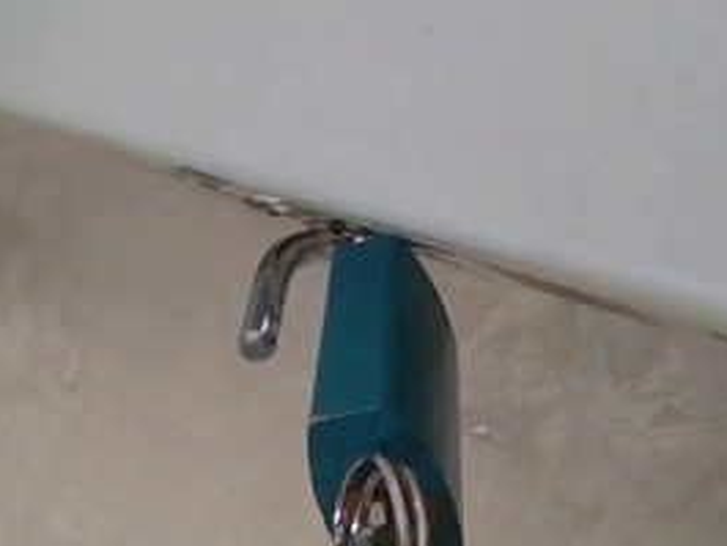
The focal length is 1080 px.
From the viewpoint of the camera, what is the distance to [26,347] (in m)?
0.274

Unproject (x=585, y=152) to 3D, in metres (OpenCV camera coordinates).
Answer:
(0.016, -0.009, 0.077)

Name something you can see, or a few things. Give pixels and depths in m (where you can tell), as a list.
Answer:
- tiny blue block-shaped padlock (385, 385): 0.090 m
- small silver ring (377, 533)

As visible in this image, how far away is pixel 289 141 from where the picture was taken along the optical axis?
9.8 cm

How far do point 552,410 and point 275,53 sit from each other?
0.285 feet

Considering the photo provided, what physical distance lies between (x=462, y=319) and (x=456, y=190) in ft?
0.337

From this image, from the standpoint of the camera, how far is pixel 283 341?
212 mm

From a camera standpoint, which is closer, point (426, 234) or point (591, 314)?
point (426, 234)

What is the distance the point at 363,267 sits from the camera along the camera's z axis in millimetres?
100

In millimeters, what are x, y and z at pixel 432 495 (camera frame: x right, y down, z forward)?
(6, 18, 90)

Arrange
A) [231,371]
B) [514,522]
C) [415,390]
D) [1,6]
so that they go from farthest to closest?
[231,371] → [514,522] → [1,6] → [415,390]

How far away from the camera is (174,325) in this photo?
0.237 m

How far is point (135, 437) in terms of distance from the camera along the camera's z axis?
0.235 meters

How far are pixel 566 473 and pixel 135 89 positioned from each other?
88mm

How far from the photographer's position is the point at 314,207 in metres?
0.096

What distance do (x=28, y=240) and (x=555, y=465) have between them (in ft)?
0.571

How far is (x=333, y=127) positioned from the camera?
0.095m

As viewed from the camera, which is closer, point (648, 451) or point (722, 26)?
point (722, 26)
